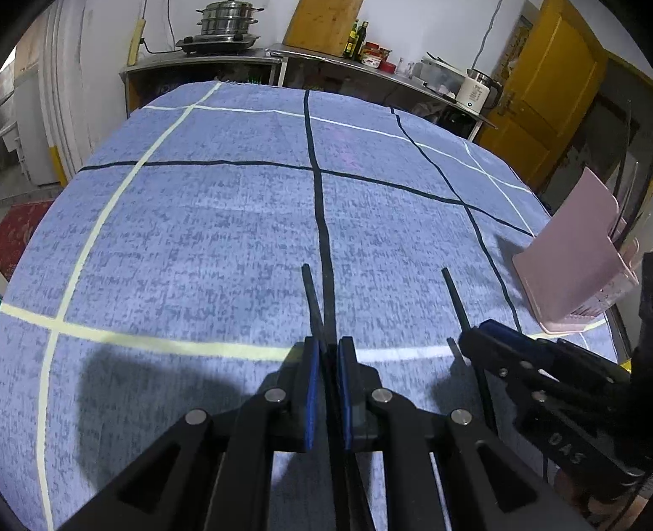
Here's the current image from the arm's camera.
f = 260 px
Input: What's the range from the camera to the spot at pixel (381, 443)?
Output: The camera is 6.2 cm from the spot at pixel (381, 443).
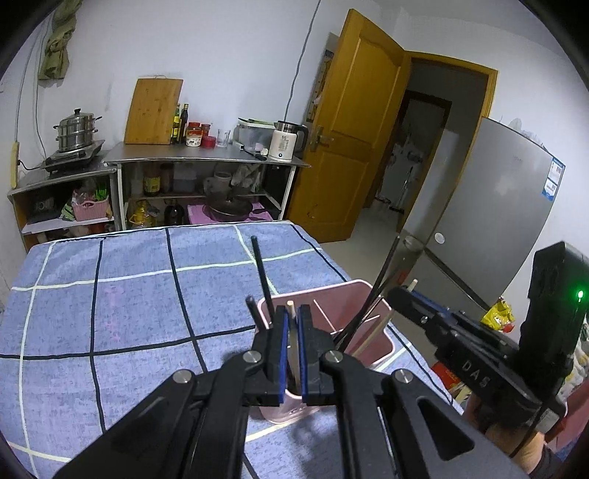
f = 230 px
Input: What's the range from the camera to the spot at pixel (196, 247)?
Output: The camera is 45.1 cm from the spot at pixel (196, 247).
